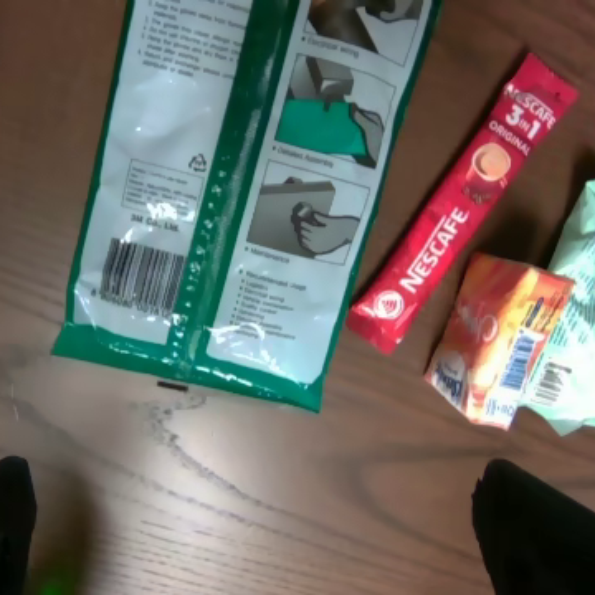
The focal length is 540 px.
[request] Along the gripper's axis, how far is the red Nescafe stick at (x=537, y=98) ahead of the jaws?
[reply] 0.198 meters more.
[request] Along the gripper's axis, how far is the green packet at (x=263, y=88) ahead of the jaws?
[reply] 0.184 meters more.
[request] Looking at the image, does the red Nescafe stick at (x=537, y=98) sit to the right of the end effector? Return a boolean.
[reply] true
